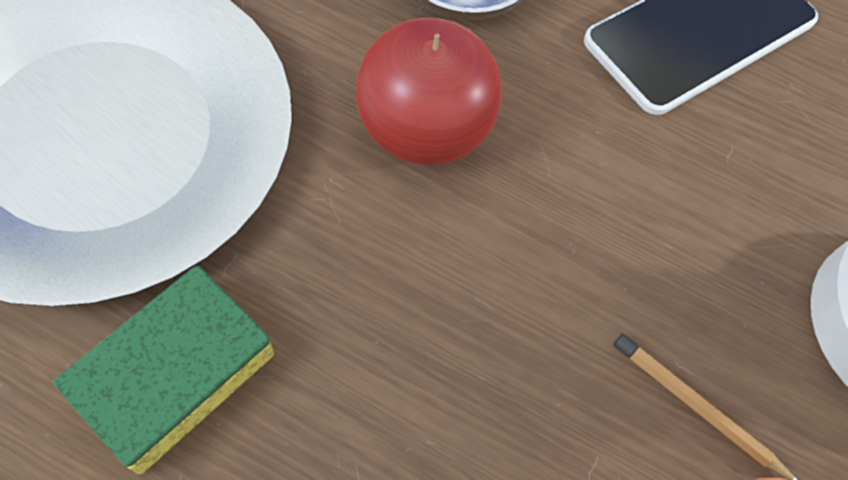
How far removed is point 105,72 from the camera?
470mm

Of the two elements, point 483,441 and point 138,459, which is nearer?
point 138,459

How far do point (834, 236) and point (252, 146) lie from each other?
35.2cm

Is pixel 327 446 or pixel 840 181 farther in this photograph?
pixel 840 181

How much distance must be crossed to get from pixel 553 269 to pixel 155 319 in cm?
21.7

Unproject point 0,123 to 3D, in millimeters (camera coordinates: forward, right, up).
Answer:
(448, -246, 68)

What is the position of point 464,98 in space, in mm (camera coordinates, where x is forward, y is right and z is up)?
(406, 21, 75)

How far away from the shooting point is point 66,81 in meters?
0.465

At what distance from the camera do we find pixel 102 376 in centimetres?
36.7

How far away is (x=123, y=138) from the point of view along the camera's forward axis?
45.1 centimetres

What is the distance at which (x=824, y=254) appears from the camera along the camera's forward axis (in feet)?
1.509

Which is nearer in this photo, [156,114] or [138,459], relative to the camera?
[138,459]

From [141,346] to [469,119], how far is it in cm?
20.3

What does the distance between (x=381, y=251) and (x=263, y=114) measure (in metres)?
0.108

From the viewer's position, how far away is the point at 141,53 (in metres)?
0.478

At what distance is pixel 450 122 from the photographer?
0.408 meters

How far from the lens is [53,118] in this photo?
0.453 m
